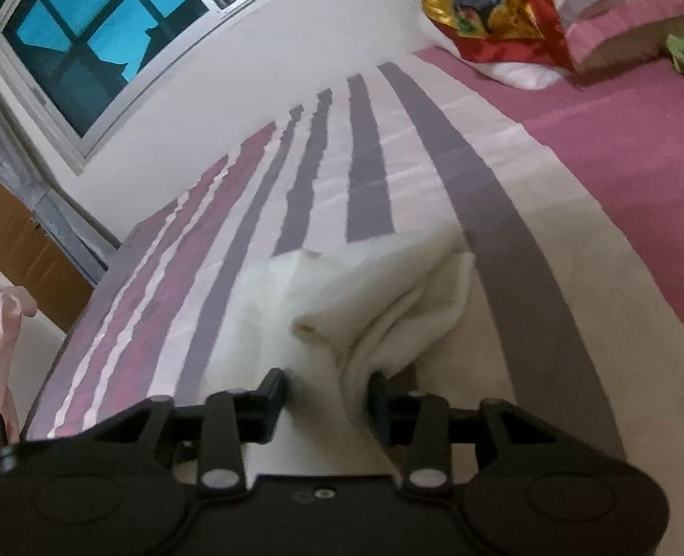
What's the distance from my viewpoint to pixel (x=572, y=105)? roughly 30.1 centimetres
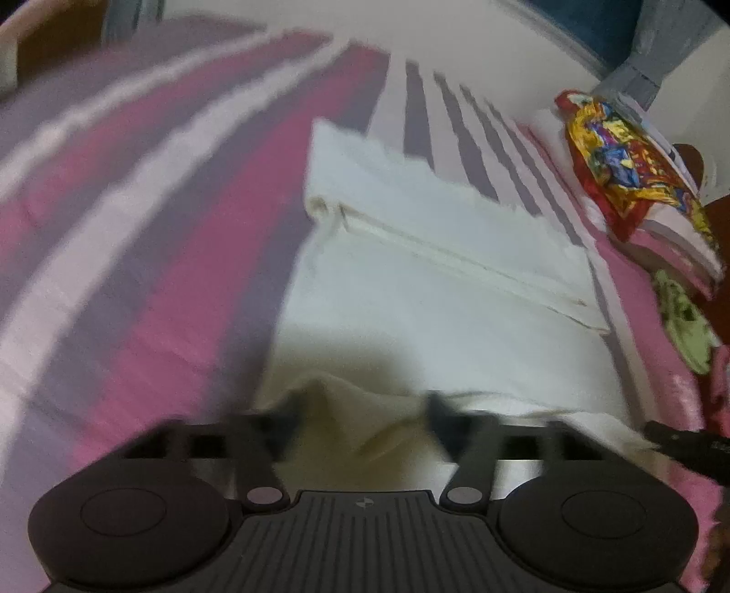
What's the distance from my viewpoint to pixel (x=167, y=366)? roughly 16.2 centimetres
